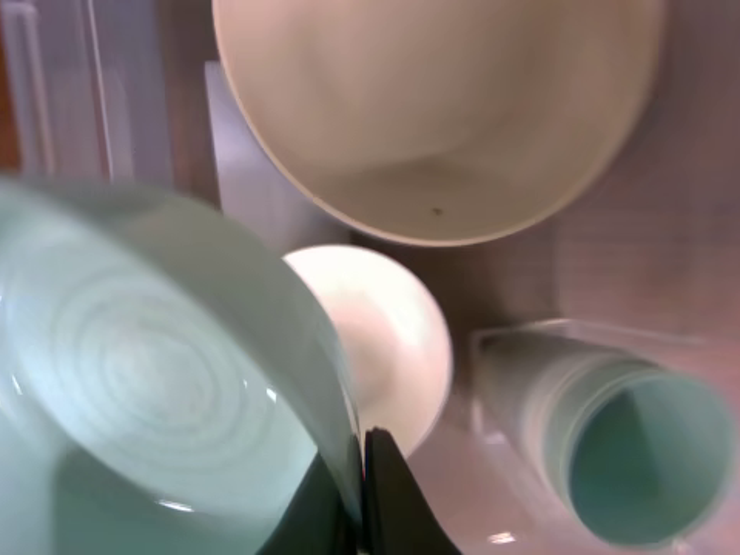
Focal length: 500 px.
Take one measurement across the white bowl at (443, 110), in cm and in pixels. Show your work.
True size ~ 18.1 cm
Edges: (248, 122), (634, 122)
Apparent size = 634 - 248 = 386 px
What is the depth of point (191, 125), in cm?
27.8
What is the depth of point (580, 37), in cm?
25.1
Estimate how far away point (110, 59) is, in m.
0.267
